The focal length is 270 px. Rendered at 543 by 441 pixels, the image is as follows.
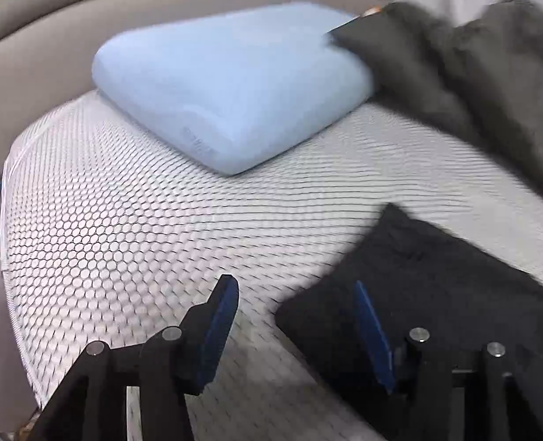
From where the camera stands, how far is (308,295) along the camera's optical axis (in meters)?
0.207

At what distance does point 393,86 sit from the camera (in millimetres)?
431

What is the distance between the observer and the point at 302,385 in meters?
0.159

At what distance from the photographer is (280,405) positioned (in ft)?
0.490

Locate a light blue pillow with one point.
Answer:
(233, 81)

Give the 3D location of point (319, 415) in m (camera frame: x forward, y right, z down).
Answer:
(0.143, 0.028, 0.129)

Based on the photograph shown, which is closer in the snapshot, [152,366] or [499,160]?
[152,366]

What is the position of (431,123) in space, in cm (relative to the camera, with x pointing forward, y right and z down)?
(42.2, 29.8, -18.4)

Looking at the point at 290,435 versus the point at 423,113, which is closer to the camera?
the point at 290,435

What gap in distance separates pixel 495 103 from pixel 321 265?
1.430ft

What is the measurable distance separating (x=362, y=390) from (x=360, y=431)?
3.1 centimetres

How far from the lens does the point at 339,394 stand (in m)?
0.152

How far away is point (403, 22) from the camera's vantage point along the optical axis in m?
0.384

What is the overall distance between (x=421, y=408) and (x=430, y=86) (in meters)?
0.530

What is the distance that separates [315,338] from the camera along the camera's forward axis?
18.2 centimetres

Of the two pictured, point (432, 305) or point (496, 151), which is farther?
point (496, 151)

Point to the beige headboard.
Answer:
(127, 0)

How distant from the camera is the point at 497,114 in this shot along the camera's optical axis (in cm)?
32.4

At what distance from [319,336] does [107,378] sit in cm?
15.3
